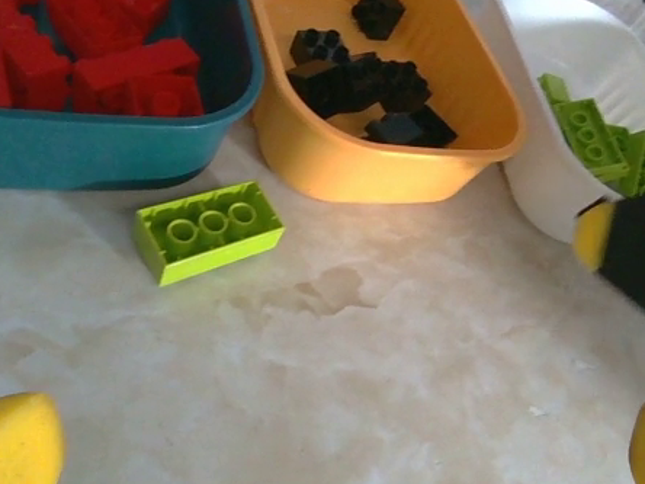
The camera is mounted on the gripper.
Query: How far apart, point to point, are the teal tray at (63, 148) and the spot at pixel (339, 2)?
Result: 28.8cm
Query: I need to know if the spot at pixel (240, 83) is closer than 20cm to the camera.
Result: no
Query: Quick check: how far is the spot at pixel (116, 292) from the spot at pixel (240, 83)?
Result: 11.7cm
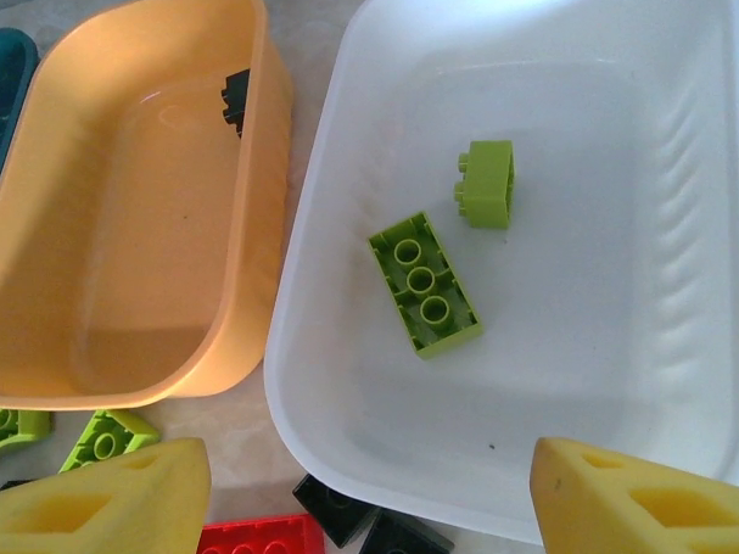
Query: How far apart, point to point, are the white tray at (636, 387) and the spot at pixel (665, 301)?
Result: 3.9cm
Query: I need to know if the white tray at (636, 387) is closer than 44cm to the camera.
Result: yes
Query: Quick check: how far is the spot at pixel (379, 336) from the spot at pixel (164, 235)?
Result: 16.0cm
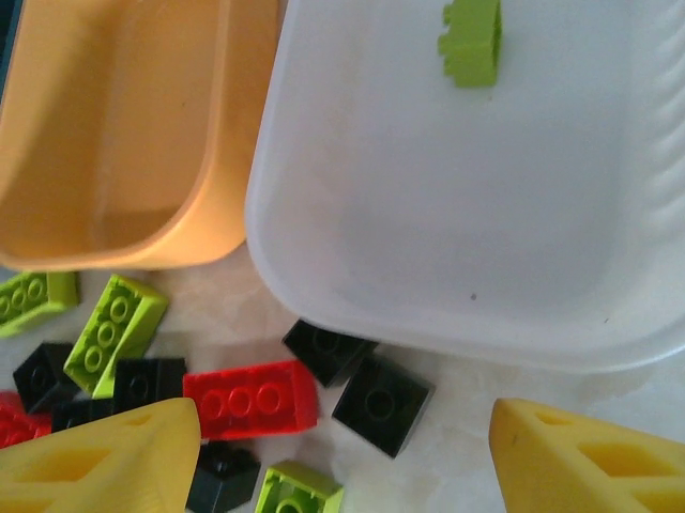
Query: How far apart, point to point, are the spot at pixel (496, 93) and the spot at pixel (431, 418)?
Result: 15.7cm
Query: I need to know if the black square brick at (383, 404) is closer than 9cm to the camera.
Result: no
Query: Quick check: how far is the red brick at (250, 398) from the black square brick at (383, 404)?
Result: 6.5cm
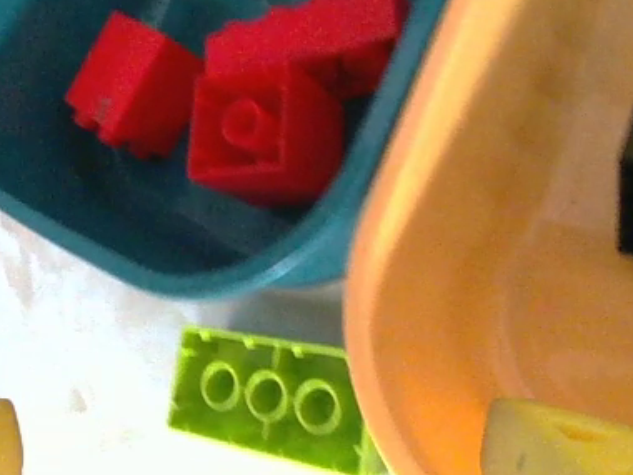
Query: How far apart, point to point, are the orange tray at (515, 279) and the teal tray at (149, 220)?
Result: 12.4cm
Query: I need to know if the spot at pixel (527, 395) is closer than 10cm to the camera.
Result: no
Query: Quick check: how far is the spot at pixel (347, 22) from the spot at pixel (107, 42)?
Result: 9.6cm
